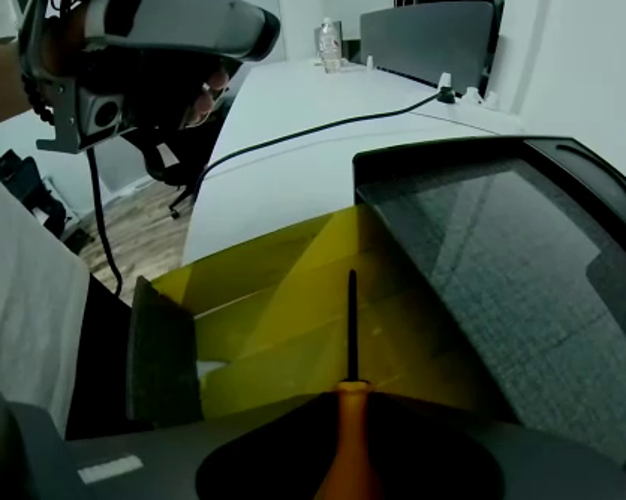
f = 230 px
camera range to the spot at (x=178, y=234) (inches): 59
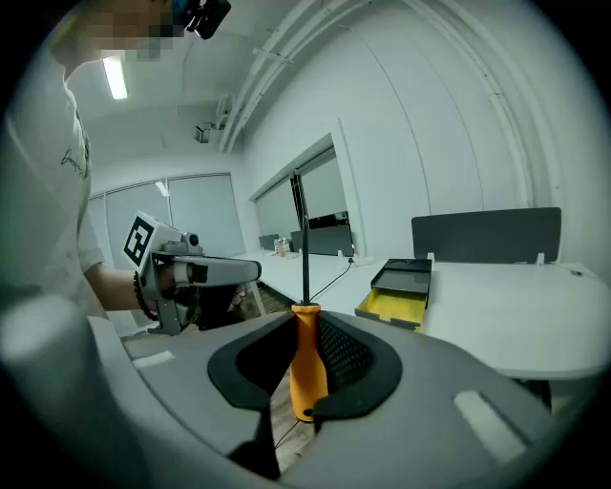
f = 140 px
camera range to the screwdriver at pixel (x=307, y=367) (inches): 4
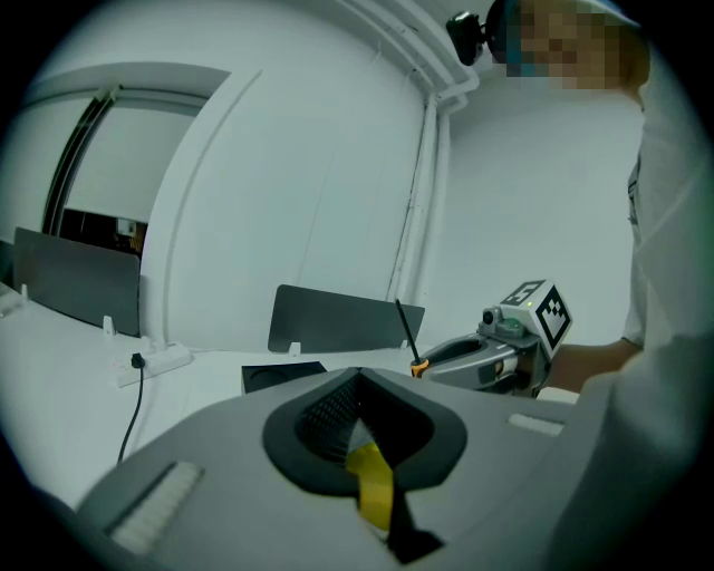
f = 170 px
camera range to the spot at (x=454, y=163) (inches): 41
